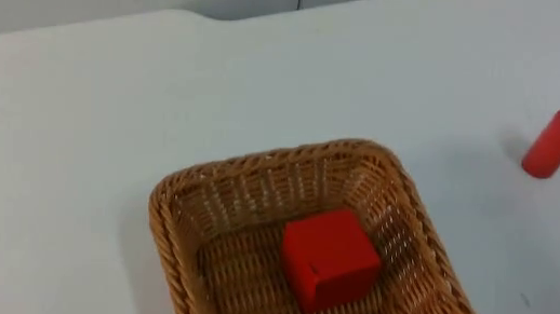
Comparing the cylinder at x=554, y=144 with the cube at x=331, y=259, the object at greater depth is the cylinder.
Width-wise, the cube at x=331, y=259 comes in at 6.5 centimeters.
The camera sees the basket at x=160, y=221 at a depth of 44.8 centimeters.
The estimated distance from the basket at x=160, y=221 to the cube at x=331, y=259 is 11.8 centimeters.
